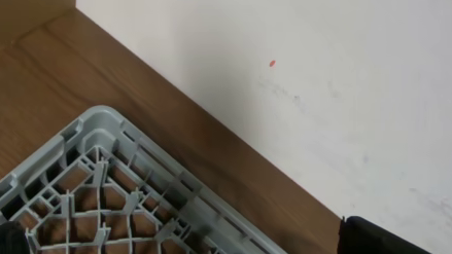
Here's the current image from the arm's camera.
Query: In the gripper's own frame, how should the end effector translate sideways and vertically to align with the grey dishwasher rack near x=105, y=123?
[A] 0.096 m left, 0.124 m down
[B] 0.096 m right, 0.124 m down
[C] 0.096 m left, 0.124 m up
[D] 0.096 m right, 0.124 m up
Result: A
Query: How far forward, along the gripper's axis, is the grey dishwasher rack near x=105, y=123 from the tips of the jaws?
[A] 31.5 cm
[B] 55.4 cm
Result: A
